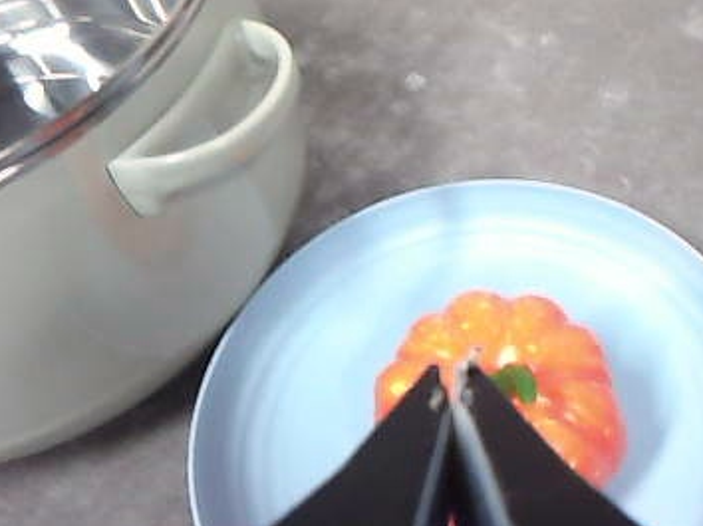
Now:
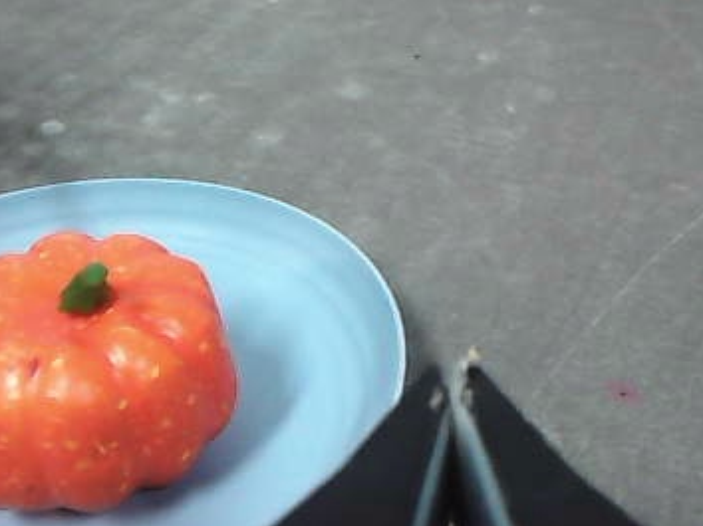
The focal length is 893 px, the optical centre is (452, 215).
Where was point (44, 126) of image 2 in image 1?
[407, 80]
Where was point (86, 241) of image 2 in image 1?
[497, 304]
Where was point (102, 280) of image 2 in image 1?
[524, 373]
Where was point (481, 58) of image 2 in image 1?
out of view
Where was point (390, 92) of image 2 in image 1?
out of view
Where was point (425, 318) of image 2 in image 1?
out of view
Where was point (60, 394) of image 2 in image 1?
hidden
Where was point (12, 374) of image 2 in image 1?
hidden
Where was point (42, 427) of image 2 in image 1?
hidden
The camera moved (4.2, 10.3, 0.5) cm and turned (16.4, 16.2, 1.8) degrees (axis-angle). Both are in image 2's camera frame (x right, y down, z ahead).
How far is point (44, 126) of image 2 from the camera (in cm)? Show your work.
Match in image 1: (407, 80)
Lens distortion: small
With the camera's turn undone = (407, 80) rotated by (-16.4, -16.2, -1.8) degrees = (141, 345)
Parallax in y = 345 − 126 = 219 px
Pixels from centre = 345 − 215 = 130 px
Depth = (focal length × move down − pixels from centre × move ahead) ÷ parallax = (893 × 10.3 − 130 × 0.5) ÷ 219 = (9197.9 − 65) ÷ 219 = 9132.9 ÷ 219 = 41.7 cm
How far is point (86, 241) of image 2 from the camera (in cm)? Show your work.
Match in image 1: (497, 304)
Lens distortion: small
With the camera's turn undone = (497, 304) rotated by (-16.4, -16.2, -1.8) degrees = (240, 588)
Parallax in y = 588 − 241 = 347 px
Pixels from centre = 588 − 215 = 373 px
Depth = (focal length × move down − pixels from centre × move ahead) ÷ parallax = (893 × 10.3 − 373 × 0.5) ÷ 347 = (9197.9 − 186.5) ÷ 347 = 9011.4 ÷ 347 = 26.0 cm
